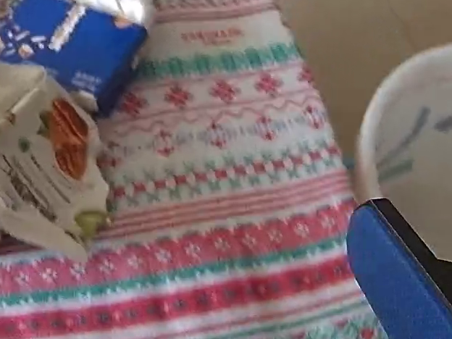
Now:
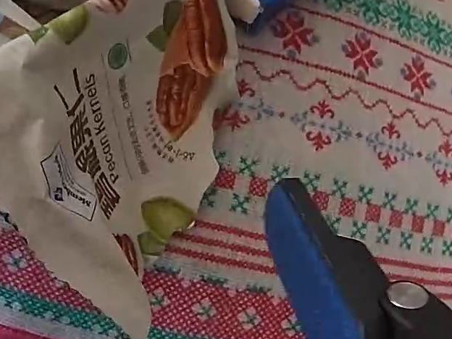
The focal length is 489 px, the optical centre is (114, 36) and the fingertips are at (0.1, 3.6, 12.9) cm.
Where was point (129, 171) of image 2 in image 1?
[57, 203]
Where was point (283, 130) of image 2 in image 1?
[143, 155]
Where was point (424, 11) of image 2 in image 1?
[217, 53]
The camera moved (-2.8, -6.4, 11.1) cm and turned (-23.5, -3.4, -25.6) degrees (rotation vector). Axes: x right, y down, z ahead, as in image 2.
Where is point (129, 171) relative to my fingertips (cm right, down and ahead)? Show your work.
Same point in image 1: (57, 203)
Lens distortion: small
With the camera's turn undone = (57, 203) rotated by (23.5, 3.4, 25.6) degrees = (67, -30)
Parallax in y = -30 - 171 = -201 px
Pixels from centre = -30 - 36 = -66 px
Depth = (focal length * move down - pixels from centre * move ahead) / parallax = (489 * (-6.4) - (-66) * 11.1) / (-201) = (-3129.6 - (-732.6)) / (-201) = -2397 / (-201) = 11.9 cm
Right of the camera = (x - centre x) * depth / focal length = (129 - 114) * 11.9 / 489 = 0.4 cm
Down from the camera = (y - centre y) * depth / focal length = (171 - 36) * 11.9 / 489 = 3.3 cm
From the fingertips = (right, down, depth) - fingertips = (0.4, 3.3, 11.9) - (0.1, 3.6, 12.9) = (0.3, -0.3, -1.0) cm
Between the fingers? yes
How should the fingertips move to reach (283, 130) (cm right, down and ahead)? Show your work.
Same point in image 1: (143, 155)
Lens distortion: large, but it has little effect on this depth
With the camera's turn undone = (143, 155) rotated by (23.5, 3.4, 25.6) degrees = (162, -35)
Parallax in y = -35 - 130 = -165 px
Pixels from centre = -35 - 36 = -71 px
Depth = (focal length * move down - pixels from centre * move ahead) / parallax = (489 * (-6.4) - (-71) * 11.1) / (-165) = (-3129.6 - (-788.1)) / (-165) = -2341.5 / (-165) = 14.2 cm
Right of the camera ≈ 5.2 cm
Down from the camera ≈ 2.9 cm
From the fingertips = (right, down, depth) - fingertips = (5.2, 2.9, 14.2) - (0.1, 3.6, 12.9) = (5.1, -0.7, 1.3) cm
Between the fingers? no
